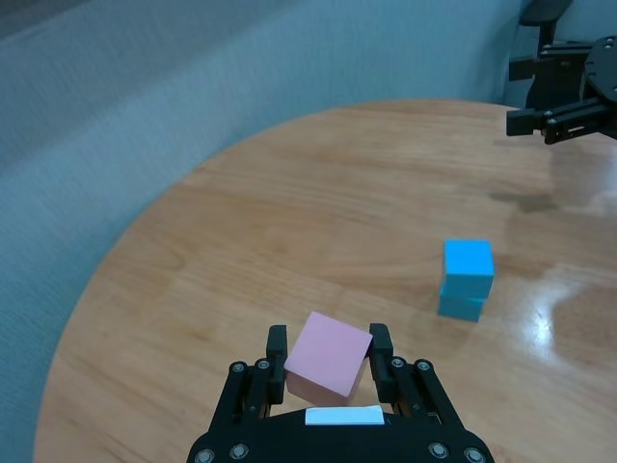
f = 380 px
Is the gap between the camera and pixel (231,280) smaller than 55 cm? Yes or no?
yes
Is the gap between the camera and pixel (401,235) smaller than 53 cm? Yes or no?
yes
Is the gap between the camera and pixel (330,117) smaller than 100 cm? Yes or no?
yes
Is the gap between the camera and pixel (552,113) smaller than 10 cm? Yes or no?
no
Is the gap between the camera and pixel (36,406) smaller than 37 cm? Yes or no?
no
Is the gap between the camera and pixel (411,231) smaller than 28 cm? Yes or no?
no
